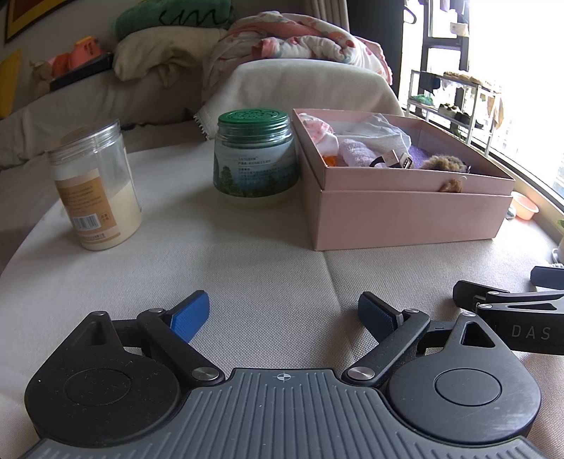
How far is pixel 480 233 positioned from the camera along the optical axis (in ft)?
0.657

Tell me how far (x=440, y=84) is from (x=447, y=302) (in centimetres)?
250.8

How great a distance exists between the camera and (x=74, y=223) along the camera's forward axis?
0.573 ft

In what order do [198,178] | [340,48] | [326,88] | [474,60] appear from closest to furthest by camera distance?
[198,178] < [326,88] < [340,48] < [474,60]

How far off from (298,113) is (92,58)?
3.401 feet

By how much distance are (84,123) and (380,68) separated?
3.534ft

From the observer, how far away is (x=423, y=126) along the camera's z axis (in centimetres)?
31.3

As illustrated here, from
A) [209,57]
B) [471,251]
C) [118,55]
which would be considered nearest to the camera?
[471,251]

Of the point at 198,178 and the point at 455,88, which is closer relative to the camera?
the point at 198,178

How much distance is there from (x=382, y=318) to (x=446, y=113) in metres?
2.311

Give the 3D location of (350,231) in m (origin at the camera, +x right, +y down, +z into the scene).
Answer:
(0.048, -0.002, 0.186)

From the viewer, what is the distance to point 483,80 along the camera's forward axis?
1.274 meters

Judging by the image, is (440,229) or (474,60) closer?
(440,229)

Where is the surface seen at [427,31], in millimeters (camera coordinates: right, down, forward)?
(1656, -2319, 2006)

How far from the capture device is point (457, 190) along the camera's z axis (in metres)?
0.171

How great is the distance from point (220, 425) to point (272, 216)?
0.638ft

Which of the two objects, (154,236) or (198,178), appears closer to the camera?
(154,236)

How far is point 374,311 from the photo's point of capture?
0.386ft

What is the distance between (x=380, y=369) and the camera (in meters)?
0.062

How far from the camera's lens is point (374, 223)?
18.3cm

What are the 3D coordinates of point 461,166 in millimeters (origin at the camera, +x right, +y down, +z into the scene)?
(177, -67, 212)

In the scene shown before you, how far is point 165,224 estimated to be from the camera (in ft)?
0.727

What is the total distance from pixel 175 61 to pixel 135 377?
0.976 metres
